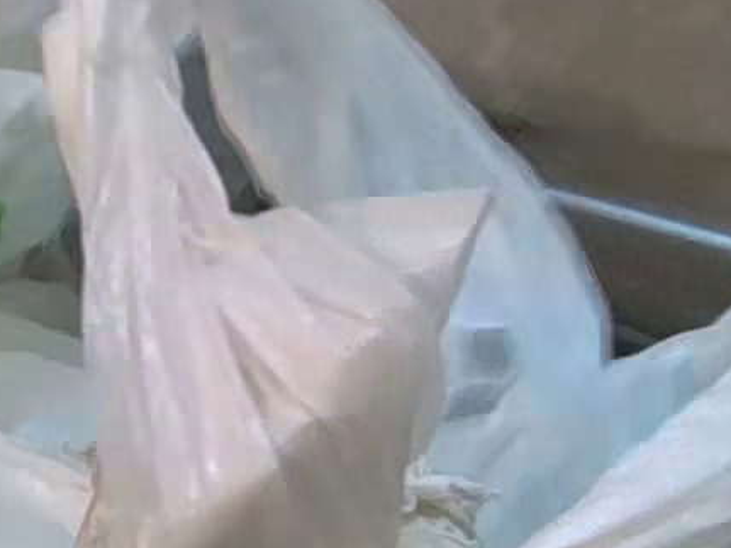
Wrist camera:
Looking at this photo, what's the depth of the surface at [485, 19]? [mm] 659 millimetres
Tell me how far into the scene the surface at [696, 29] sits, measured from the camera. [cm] 71.1 centimetres
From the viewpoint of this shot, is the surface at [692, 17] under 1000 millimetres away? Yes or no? Yes
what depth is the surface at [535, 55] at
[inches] 26.5 inches
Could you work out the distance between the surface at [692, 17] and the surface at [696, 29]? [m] 0.007 metres
